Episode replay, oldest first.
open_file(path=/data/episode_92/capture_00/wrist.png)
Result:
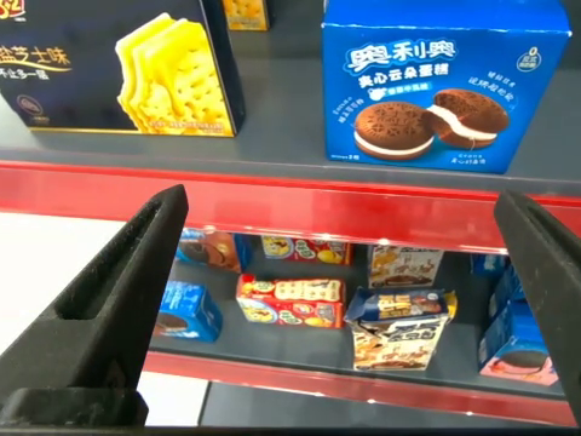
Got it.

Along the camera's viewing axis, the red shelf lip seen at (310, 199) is 26.6 cm out.
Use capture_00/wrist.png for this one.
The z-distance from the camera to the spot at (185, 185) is 27.8 cm.
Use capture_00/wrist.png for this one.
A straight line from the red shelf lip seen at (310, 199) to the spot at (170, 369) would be 49.4 cm long.
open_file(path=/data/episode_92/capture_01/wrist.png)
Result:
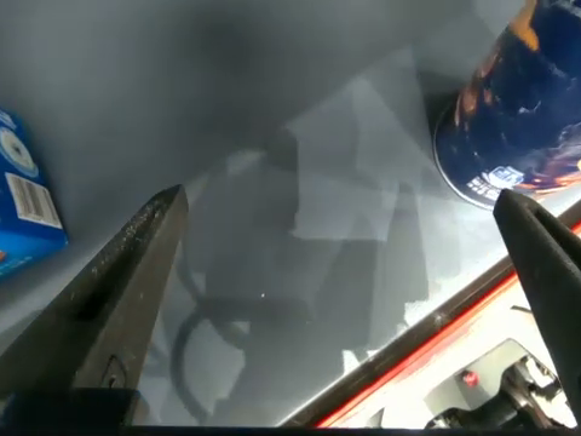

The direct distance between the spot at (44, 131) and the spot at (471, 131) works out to 21.2 cm.
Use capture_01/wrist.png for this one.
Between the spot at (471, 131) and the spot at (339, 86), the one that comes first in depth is the spot at (471, 131).
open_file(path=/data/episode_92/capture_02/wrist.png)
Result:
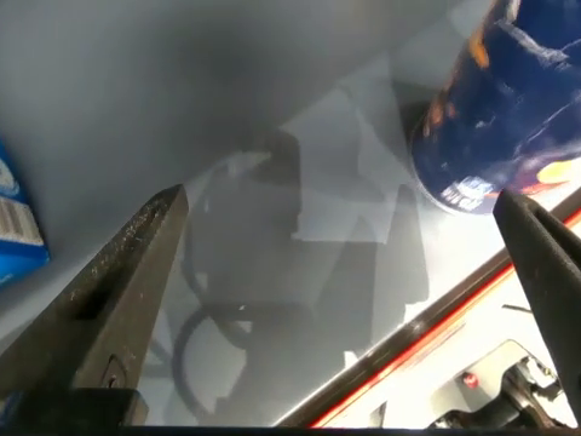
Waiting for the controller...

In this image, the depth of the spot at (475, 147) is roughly 12.7 cm.
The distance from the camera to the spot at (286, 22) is 21.7 cm.
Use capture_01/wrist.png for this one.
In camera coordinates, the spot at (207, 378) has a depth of 19.8 cm.
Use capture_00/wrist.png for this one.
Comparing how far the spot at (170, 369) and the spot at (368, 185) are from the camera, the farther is the spot at (170, 369).
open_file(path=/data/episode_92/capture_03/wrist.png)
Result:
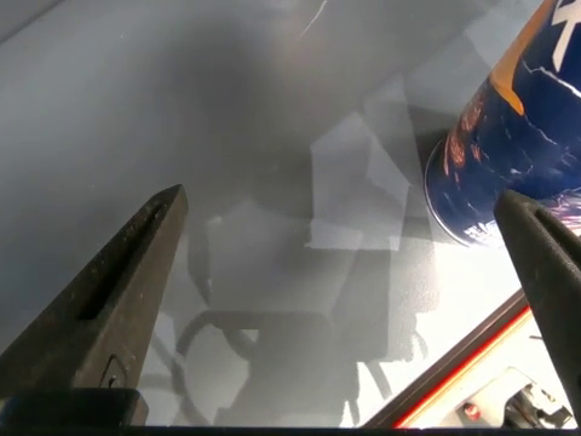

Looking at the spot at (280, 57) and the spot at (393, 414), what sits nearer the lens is the spot at (393, 414).
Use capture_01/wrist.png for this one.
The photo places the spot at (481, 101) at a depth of 13.8 cm.
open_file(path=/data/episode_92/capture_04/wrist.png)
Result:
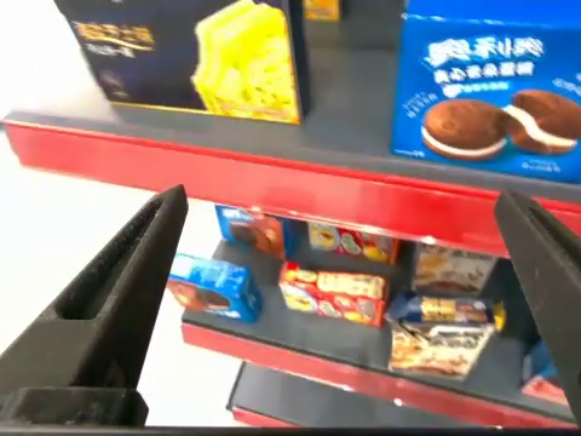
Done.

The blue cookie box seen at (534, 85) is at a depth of 20.2 cm.
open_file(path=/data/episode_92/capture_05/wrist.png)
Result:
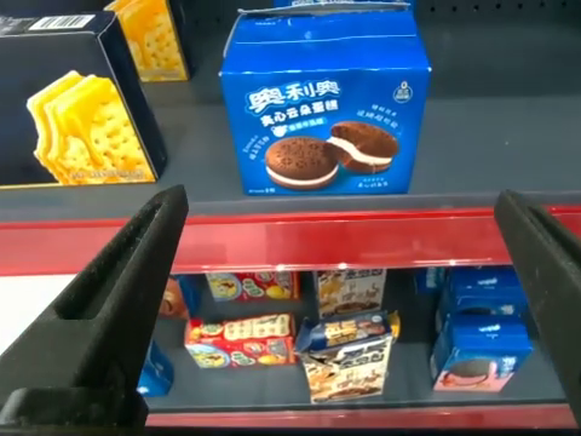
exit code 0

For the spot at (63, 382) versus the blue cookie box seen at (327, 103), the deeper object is the blue cookie box seen at (327, 103).
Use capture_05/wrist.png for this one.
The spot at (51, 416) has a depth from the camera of 6.4 cm.
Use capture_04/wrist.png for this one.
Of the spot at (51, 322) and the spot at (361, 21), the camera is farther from the spot at (361, 21).
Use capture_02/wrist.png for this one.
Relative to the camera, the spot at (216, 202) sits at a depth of 20.5 cm.
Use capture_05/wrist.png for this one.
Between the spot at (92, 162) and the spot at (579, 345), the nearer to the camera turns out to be the spot at (579, 345).
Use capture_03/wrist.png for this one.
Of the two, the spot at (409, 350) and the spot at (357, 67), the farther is the spot at (357, 67).
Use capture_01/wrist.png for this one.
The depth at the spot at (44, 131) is 21.6 cm.
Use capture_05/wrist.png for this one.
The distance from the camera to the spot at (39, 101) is 25.6 cm.
